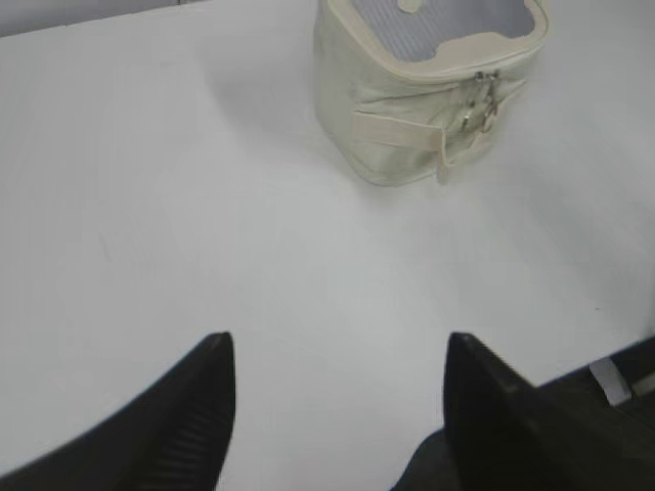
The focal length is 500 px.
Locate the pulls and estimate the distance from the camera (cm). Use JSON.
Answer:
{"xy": [491, 90], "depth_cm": 41.7}

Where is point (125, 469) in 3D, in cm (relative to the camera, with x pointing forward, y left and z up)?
(6.6, 2.6, -3.1)

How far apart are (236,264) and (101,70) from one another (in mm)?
292

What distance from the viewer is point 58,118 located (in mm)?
524

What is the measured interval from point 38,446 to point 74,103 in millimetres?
340

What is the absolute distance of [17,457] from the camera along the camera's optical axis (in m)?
0.361

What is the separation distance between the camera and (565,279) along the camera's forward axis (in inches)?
17.74

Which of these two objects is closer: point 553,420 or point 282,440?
point 553,420

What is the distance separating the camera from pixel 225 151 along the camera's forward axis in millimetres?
510

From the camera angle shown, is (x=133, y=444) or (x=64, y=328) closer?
(x=133, y=444)

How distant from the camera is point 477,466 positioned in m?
0.097

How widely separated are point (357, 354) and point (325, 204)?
148 millimetres

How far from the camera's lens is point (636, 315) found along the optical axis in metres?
0.435

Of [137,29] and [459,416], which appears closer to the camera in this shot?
[459,416]

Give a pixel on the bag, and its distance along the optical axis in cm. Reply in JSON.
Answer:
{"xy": [390, 132], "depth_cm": 43.0}

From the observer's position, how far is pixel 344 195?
19.18 inches

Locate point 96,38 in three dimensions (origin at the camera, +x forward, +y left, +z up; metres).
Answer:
(0.588, 0.267, 0.221)

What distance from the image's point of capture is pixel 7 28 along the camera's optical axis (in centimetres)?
59.1

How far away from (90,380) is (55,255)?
121 mm
